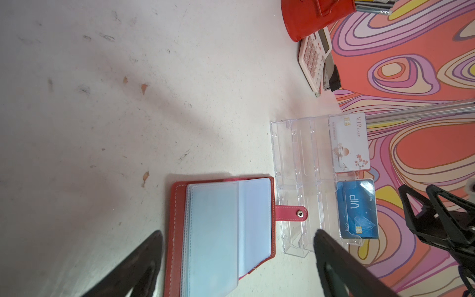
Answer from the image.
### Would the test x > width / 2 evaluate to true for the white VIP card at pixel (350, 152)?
yes

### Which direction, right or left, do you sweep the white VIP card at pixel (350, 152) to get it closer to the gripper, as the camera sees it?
left

